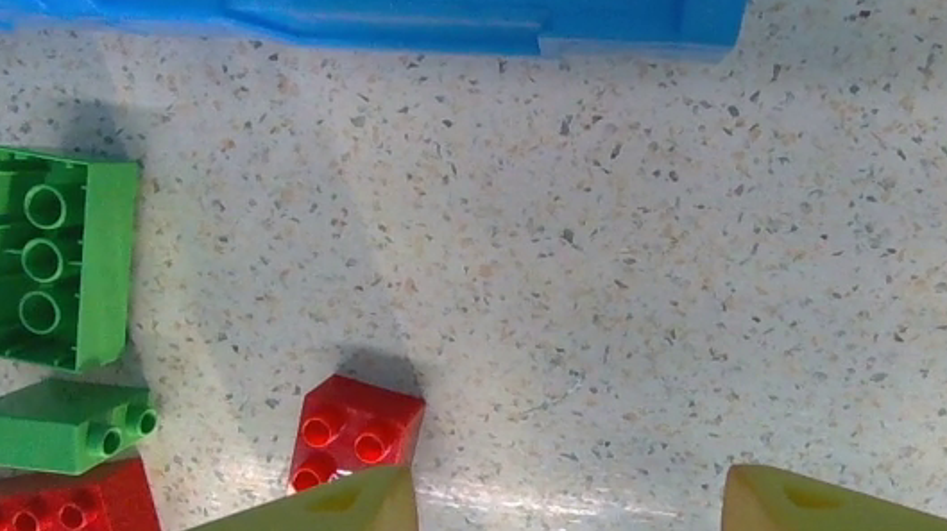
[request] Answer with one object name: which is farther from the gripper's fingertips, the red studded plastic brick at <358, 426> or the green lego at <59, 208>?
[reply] The green lego.
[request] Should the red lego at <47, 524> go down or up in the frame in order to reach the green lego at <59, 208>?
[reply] Up.
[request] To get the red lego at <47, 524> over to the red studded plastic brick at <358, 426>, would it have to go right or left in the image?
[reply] Right.
